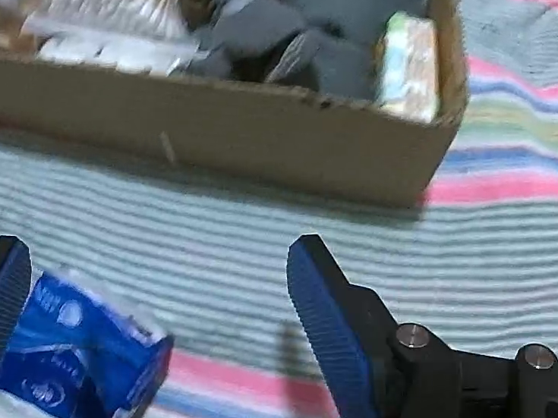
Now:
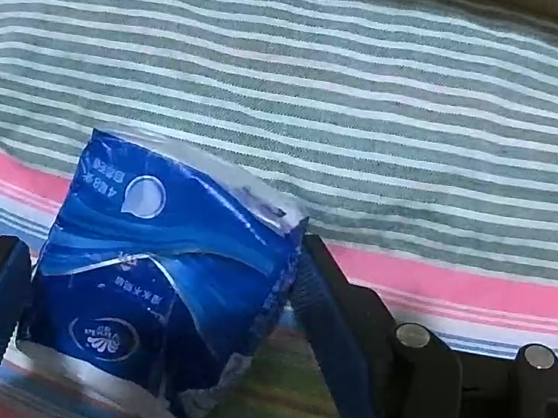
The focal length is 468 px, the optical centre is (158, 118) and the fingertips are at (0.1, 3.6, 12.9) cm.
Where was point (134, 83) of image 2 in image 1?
[62, 244]
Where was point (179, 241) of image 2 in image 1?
[90, 341]
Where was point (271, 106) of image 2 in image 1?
[141, 266]
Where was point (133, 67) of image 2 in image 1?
[61, 234]
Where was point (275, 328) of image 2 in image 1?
[144, 401]
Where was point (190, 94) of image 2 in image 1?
[93, 254]
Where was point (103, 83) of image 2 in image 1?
[43, 242]
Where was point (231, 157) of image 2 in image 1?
[115, 295]
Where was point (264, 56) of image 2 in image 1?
[140, 234]
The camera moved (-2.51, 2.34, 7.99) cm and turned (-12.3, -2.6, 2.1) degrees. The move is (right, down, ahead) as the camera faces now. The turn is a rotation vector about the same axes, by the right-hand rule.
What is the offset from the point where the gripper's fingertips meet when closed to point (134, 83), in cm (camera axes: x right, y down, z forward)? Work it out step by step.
Same point in image 1: (62, 244)
Lens distortion: too large to triangulate
Estimated depth ≈ 13.0 cm
Right of the camera = (x - centre x) * depth / focal length = (134 - 158) * 13.0 / 468 = -0.7 cm
Down from the camera = (y - centre y) * depth / focal length = (83 - 118) * 13.0 / 468 = -1.0 cm
Offset = (right, down, depth) - fingertips = (-0.7, -1.0, 13.0) - (0.1, 3.6, 12.9) = (-0.8, -4.6, 0.1) cm
Between the fingers? no
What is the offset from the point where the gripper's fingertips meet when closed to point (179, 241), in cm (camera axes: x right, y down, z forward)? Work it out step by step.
Same point in image 1: (90, 341)
Lens distortion: too large to triangulate
Estimated depth ≈ 10.0 cm
Right of the camera = (x - centre x) * depth / focal length = (179 - 158) * 10.0 / 468 = 0.4 cm
Down from the camera = (y - centre y) * depth / focal length = (241 - 118) * 10.0 / 468 = 2.6 cm
Offset = (right, down, depth) - fingertips = (0.4, 2.6, 10.0) - (0.1, 3.6, 12.9) = (0.3, -1.0, -2.9) cm
Between the fingers? maybe
